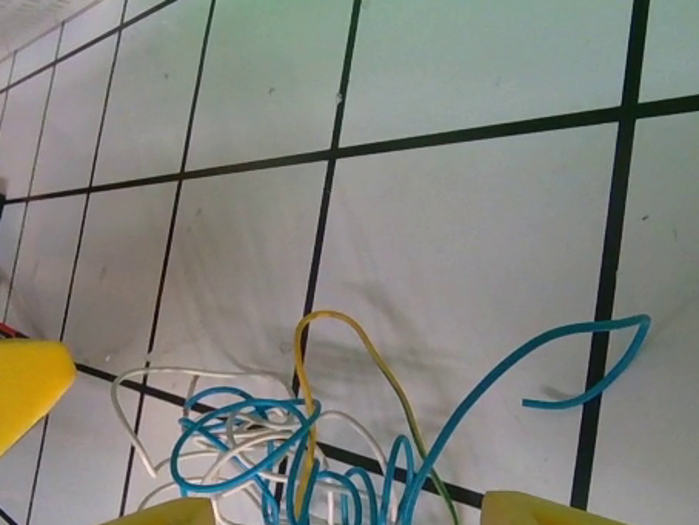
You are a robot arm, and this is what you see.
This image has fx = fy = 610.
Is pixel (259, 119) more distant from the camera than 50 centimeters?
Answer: No.
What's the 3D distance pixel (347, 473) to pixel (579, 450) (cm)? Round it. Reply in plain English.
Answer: The estimated distance from pixel (579, 450) to pixel (347, 473) is 7 centimeters.
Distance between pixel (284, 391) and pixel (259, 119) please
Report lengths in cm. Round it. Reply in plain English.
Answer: Between pixel (284, 391) and pixel (259, 119), the distance is 11 centimeters.
